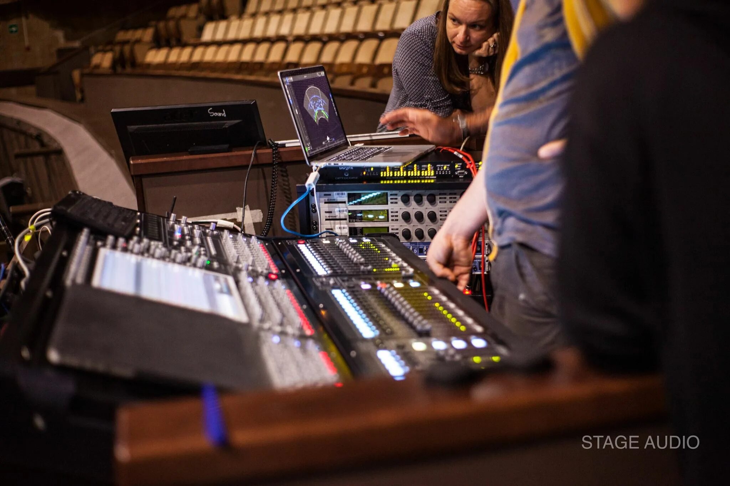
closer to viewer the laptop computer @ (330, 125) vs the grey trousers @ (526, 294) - The grey trousers
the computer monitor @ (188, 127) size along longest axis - 1.5 ft
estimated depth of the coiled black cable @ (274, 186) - 10.1 ft
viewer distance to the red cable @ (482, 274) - 8.7 ft
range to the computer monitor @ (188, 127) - 10.2 ft
